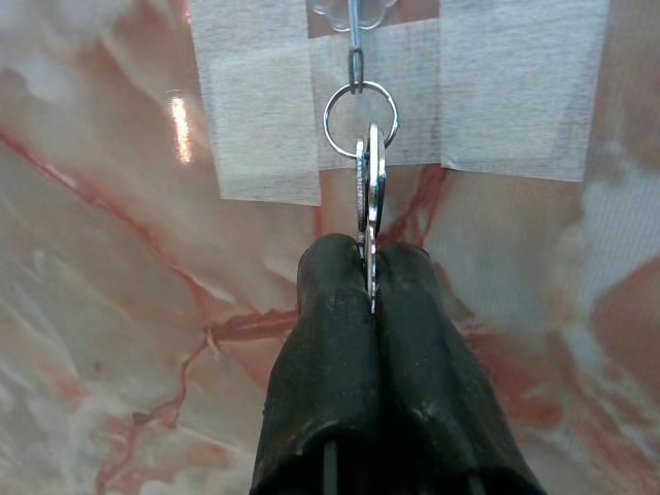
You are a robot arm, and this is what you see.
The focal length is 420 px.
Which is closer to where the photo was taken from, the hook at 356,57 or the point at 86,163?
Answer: The hook at 356,57.
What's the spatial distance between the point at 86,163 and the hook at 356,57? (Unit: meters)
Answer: Approx. 0.102 meters.
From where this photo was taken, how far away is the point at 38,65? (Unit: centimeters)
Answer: Approx. 13.2 centimeters.
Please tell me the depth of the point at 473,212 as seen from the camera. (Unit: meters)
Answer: Approx. 0.113 meters.
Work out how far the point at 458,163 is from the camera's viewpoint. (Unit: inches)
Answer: Approx. 4.3 inches.
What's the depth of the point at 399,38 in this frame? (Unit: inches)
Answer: Approx. 3.9 inches.
